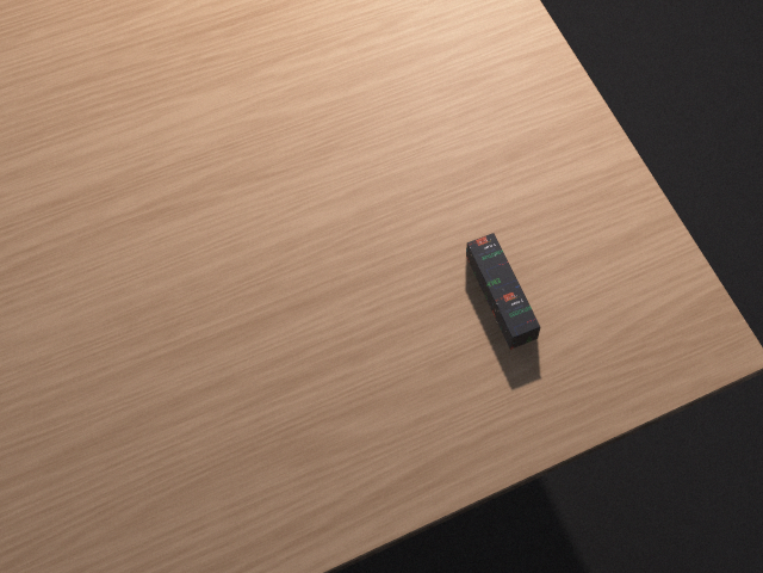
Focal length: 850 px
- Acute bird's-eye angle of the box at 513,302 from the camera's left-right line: 69°
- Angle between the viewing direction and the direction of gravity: 25°
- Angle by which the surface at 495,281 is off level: 0°
